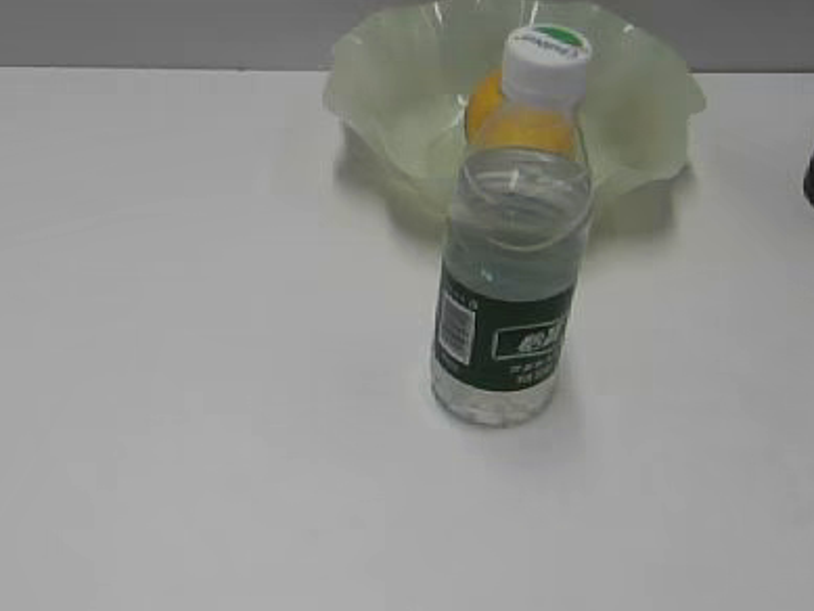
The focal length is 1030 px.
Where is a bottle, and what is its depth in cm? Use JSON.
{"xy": [517, 229], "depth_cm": 39.7}
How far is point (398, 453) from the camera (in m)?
0.462
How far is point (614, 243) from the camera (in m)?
0.571
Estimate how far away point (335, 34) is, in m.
0.671
